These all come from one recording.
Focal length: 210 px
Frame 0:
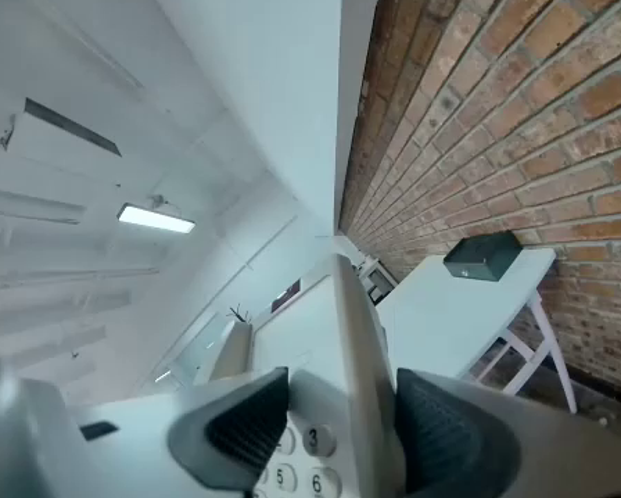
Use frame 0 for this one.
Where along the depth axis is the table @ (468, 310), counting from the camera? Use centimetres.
The range from the camera to the table @ (468, 310) is 47.1 cm.
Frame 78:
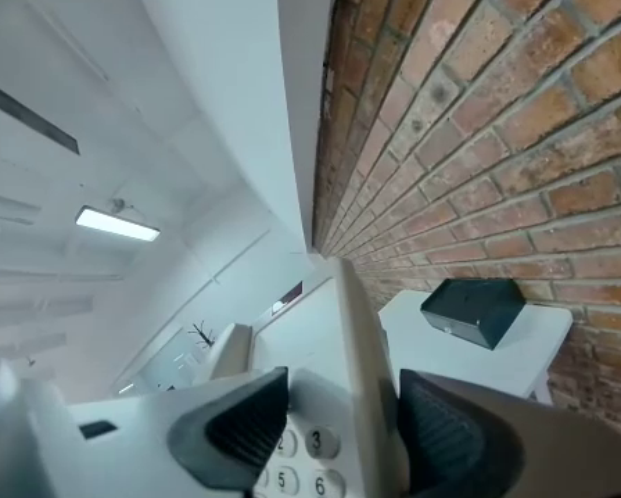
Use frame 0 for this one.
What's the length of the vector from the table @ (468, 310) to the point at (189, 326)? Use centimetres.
Taking depth into account, the table @ (468, 310) and the point at (189, 326) are 458.2 cm apart.
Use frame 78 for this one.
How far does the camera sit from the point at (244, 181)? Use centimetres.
Along the camera's viewing axis, the point at (244, 181) is 360.8 cm out.
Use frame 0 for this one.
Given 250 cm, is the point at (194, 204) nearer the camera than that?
Nope
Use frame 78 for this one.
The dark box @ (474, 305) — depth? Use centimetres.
The range from the camera to the dark box @ (474, 305) is 37.0 cm.
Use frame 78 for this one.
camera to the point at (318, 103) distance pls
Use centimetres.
The point at (318, 103) has a depth from the camera of 48.7 cm.
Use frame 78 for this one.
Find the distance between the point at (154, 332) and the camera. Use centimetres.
The image puts the point at (154, 332) at a depth of 324.6 cm.
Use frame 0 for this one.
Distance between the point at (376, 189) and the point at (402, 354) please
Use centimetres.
Between the point at (376, 189) and the point at (402, 354), the distance is 87.4 cm.
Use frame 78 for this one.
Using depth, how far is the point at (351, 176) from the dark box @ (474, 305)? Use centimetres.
The real-world distance between the point at (351, 176) and the dark box @ (474, 305) is approximately 56.6 cm.
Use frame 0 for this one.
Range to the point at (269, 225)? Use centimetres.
The depth of the point at (269, 225) is 373.0 cm.
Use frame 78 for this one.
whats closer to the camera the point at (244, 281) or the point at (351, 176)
The point at (244, 281) and the point at (351, 176) differ in depth, and the closer of them is the point at (351, 176).
